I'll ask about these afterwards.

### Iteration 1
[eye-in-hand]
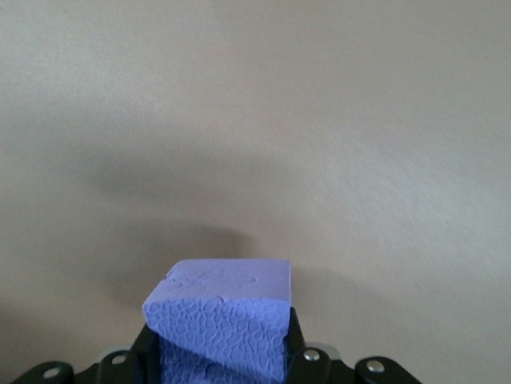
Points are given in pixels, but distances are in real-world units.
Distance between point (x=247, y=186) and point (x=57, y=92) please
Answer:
Best guess: 5.9in.
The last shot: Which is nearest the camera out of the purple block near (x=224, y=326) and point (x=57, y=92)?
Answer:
The purple block near (x=224, y=326) is nearer.
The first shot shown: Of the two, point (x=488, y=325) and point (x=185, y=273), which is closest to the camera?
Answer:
Point (x=185, y=273) is nearer.

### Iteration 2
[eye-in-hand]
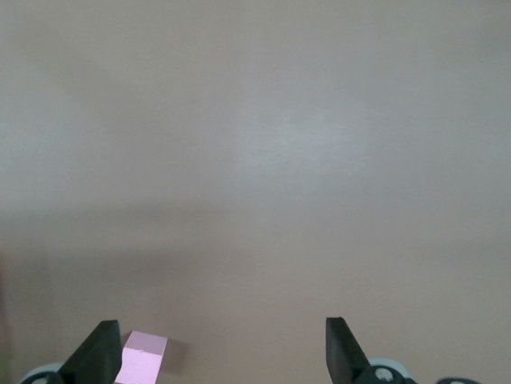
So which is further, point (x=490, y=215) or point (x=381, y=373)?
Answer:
Point (x=490, y=215).
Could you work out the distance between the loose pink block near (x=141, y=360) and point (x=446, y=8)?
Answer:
30.1in or so.
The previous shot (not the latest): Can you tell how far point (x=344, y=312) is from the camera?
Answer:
It's 9.2in away.
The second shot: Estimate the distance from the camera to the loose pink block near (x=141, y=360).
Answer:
Somewhere near 21.5in.
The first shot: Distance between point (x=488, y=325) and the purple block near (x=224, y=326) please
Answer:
The distance is about 7.5in.
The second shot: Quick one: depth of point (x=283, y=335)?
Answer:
I'd estimate 24.4in.
